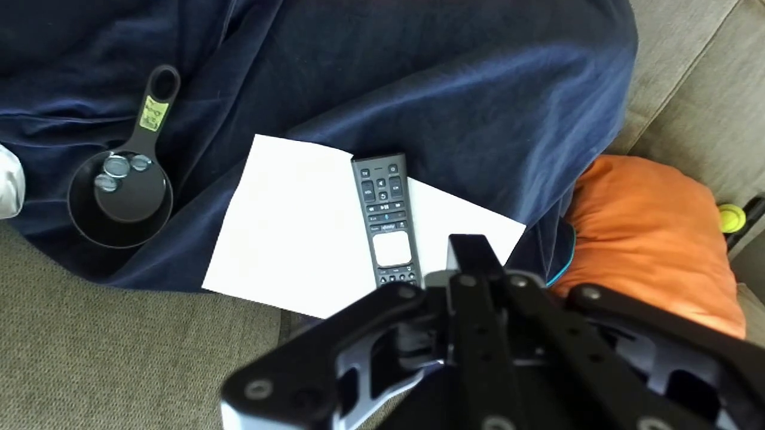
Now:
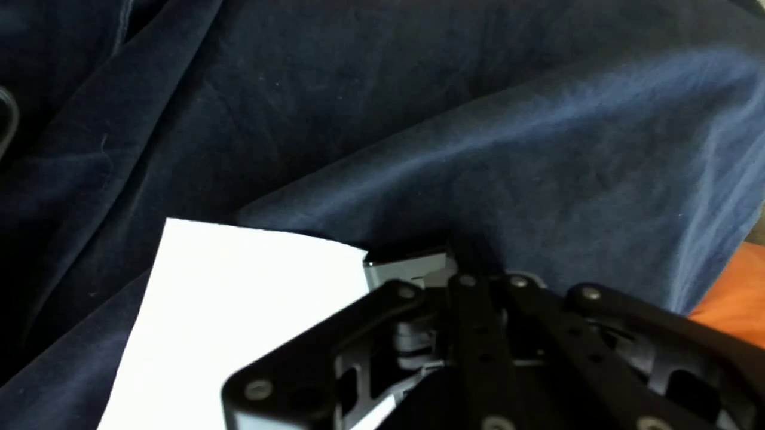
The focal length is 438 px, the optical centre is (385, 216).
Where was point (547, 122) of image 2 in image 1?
[452, 86]
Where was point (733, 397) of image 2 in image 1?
on the gripper
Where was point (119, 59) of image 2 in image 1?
[225, 49]
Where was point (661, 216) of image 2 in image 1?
[518, 140]
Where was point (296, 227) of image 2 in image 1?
[316, 140]
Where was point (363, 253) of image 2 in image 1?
[351, 155]
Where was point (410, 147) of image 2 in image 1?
[376, 99]
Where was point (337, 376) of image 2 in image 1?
on the gripper
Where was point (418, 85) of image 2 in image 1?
[383, 62]
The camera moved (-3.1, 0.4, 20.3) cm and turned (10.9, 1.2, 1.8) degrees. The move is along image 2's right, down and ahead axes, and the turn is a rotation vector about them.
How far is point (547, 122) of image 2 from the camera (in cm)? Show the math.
Same point in image 1: (452, 86)
Lens distortion: small
With the camera's turn undone = (452, 86) rotated by (-10.9, -1.2, -1.8) degrees = (438, 171)
Shift in x = 438 - 547 = -109 px
Pixels from centre = 438 - 385 = 53 px
Depth = (focal length · move right - pixels from centre · move ahead) / shift = (438 · (-3.1) - 53 · 20.3) / (-109) = (-1357.8 - 1075.9) / (-109) = -2433.7 / (-109) = 22.3 cm
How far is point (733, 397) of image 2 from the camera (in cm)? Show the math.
Same point in image 1: it moves with the camera, so can't triangulate
Estimated depth ≈ 9.2 cm
